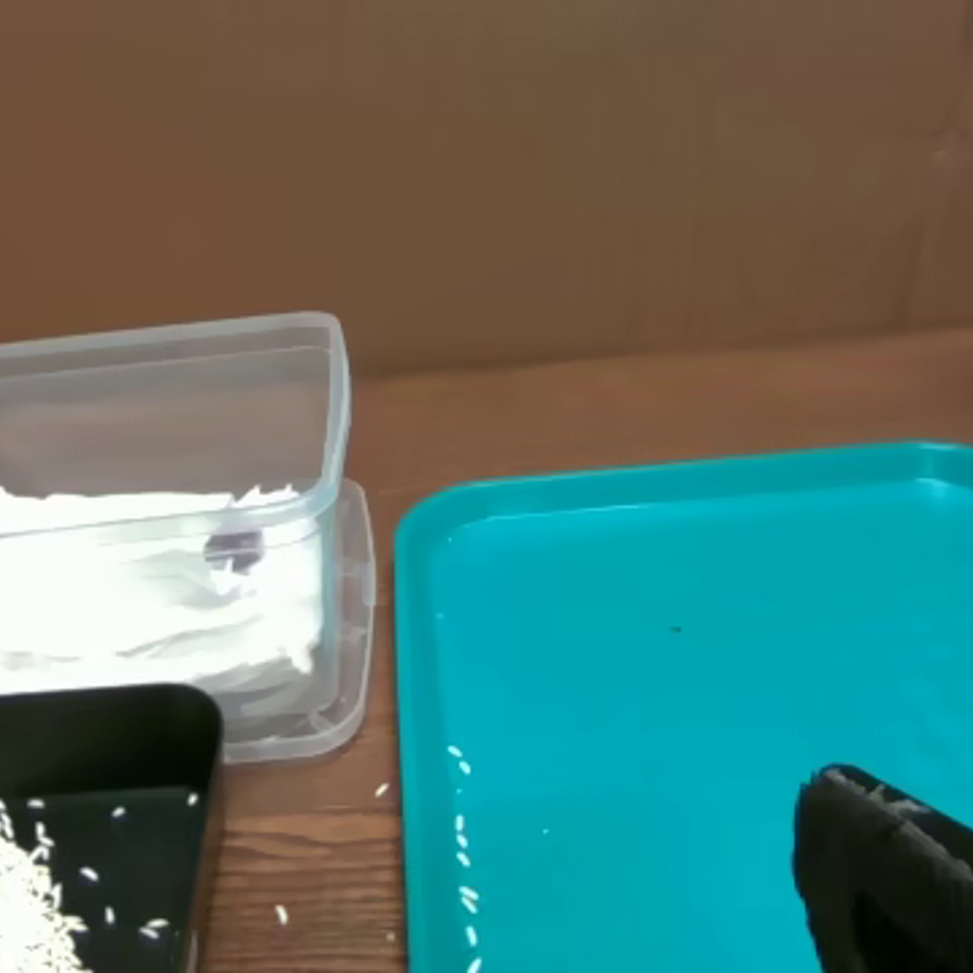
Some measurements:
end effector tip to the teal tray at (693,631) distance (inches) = 12
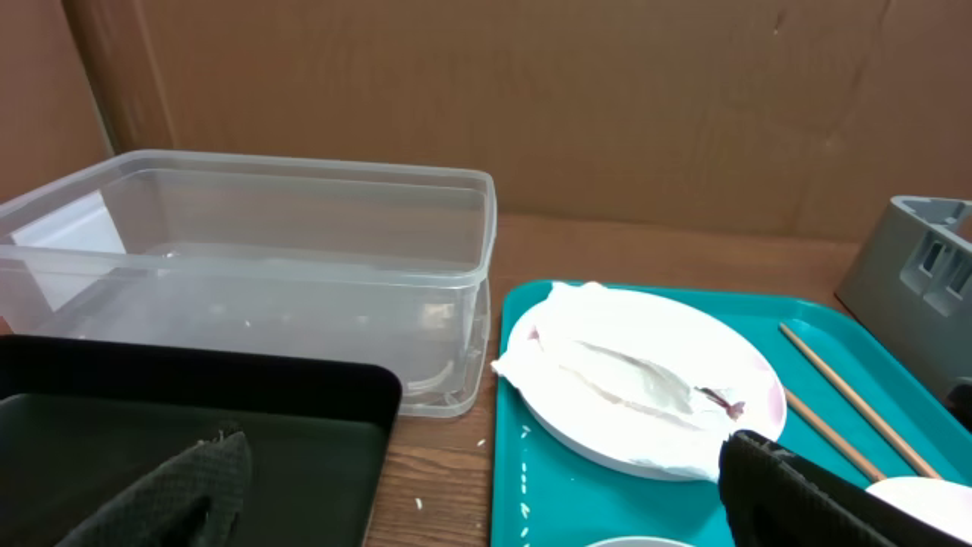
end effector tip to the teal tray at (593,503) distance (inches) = 8
